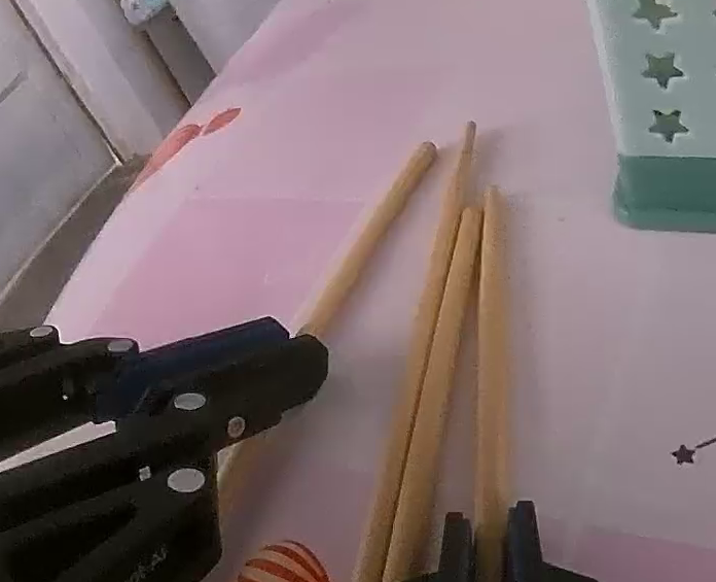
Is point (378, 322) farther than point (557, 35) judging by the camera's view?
No

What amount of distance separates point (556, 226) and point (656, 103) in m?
0.052

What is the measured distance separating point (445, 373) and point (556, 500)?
4.4 centimetres

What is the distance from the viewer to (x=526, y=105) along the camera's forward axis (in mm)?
232

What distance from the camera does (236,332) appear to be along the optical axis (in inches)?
6.57

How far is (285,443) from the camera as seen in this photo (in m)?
0.167

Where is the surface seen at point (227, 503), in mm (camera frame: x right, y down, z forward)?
(-37, 55, 162)

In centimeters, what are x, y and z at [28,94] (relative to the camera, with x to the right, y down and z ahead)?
(-96.1, -57.8, 158.0)

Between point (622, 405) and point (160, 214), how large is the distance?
9.09 inches

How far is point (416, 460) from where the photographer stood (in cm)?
14.1

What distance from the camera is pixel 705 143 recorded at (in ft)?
0.462

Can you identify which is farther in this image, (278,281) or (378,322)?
(278,281)

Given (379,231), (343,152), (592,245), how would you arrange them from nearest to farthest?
1. (592,245)
2. (379,231)
3. (343,152)

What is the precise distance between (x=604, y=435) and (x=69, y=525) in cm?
11.0

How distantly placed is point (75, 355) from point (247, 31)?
98.5cm

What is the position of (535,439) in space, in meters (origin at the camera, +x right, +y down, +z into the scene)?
(0.040, 0.033, 0.137)

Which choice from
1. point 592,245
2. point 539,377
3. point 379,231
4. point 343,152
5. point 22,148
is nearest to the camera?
point 539,377

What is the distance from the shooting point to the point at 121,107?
5.351 feet

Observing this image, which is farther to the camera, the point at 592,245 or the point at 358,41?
the point at 358,41

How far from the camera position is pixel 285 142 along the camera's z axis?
0.288 metres

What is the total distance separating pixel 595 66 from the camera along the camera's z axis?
9.29 inches

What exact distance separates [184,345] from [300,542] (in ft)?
0.187

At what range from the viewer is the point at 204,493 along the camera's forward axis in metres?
0.105
